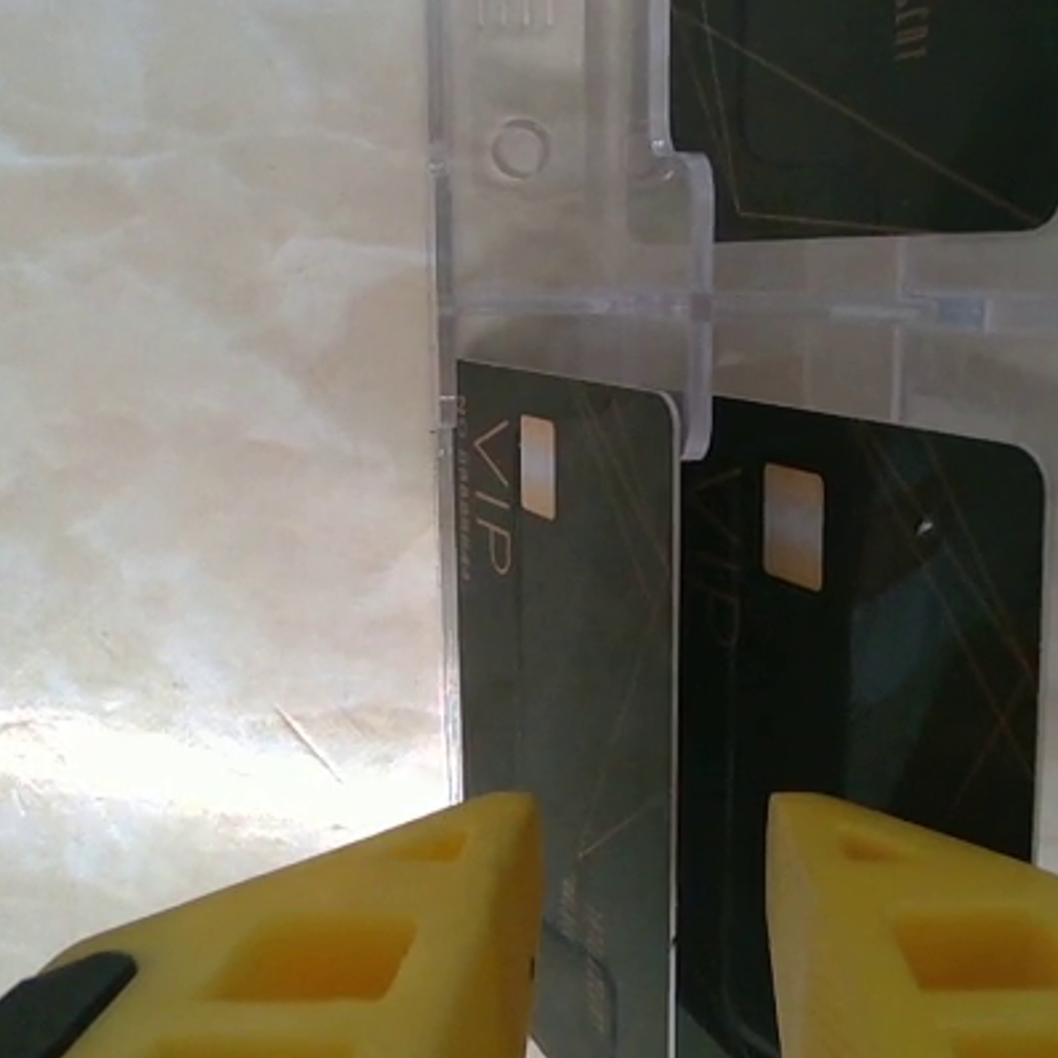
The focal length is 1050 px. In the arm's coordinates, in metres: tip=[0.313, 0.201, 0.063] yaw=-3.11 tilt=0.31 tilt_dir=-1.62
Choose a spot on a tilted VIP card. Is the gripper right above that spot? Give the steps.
Tilted VIP card: at (570, 652)
Spot straight below the gripper: (651, 787)
Gap right in the image ≈ -0.009 m
Gap up in the image ≈ 0.010 m
Image right, in the arm's axes = (cos(yaw), sin(yaw)) = (cos(-3.11), sin(-3.11)) = (-1.000, -0.032)
Image up, in the arm's axes = (-sin(yaw), cos(yaw)) = (0.032, -1.000)
Move = gap right · image right + gap up · image up = -0.009 · (-1.000, -0.032) + 0.010 · (0.032, -1.000) = (0.009, -0.010) m
Target = tip + move = (0.313, 0.201) + (0.009, -0.010) = (0.322, 0.191) m
Length of the move = √(0.009² + (-0.010)²) = 0.013 m
Lined up (within 0.02 m)? 0.013 < 0.02, so yes
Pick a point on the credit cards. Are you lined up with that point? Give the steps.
Credit cards: at (889, 679)
Spot straight below the gripper: (651, 787)
Gap right in the image ≈ 0.019 m
Gap up in the image ≈ 0.015 m
Image right, in the arm's axes = (cos(yaw), sin(yaw)) = (cos(-3.11), sin(-3.11)) = (-1.000, -0.032)
Image up, in the arm's axes = (-sin(yaw), cos(yaw)) = (0.032, -1.000)
Move = gap right · image right + gap up · image up = 0.019 · (-1.000, -0.032) + 0.015 · (0.032, -1.000) = (-0.019, -0.016) m
Target = tip + move = (0.313, 0.201) + (-0.019, -0.016) = (0.294, 0.185) m
Length of the move = √((-0.019)² + (-0.016)²) = 0.025 m
Lined up (within 0.02 m)? 0.025 ≥ 0.02, so no
